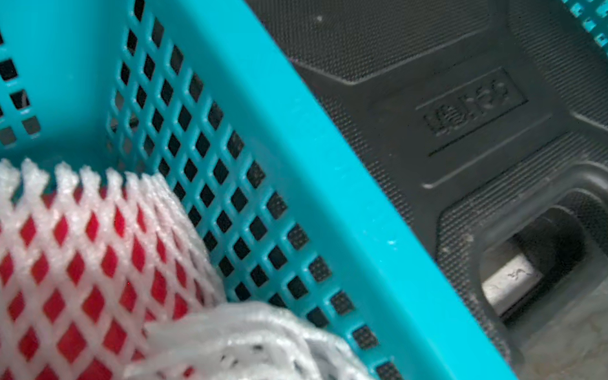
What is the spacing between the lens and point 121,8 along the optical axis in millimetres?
146

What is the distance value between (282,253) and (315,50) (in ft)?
0.307

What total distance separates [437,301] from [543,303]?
119 mm

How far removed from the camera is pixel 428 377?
0.104 meters

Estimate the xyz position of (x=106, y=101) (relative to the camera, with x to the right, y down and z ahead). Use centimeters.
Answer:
(-8.2, -3.4, 17.7)

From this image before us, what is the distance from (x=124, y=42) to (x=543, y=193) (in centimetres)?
17.7

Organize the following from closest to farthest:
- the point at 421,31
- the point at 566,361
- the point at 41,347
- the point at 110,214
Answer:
1. the point at 41,347
2. the point at 110,214
3. the point at 421,31
4. the point at 566,361

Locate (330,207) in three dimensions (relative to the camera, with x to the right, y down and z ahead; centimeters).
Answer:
(0.6, 0.5, 11.6)

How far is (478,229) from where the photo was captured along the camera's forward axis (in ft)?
0.572

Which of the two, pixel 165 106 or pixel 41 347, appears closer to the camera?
pixel 41 347

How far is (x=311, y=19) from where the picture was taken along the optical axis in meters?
0.202

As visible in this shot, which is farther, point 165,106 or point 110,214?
point 165,106

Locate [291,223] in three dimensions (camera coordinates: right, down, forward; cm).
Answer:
(-0.4, 1.0, 13.1)

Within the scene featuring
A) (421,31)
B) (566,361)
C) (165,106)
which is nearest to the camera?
(165,106)

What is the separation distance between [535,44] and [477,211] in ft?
0.351

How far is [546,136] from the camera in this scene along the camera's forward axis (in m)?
0.208

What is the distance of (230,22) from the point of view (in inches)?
5.22

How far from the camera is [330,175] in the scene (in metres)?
0.121

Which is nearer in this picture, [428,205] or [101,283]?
[101,283]

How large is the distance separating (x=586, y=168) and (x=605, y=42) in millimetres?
115

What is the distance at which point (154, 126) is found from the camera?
16.4 cm

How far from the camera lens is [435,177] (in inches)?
7.07

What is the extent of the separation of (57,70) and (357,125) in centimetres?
11.9
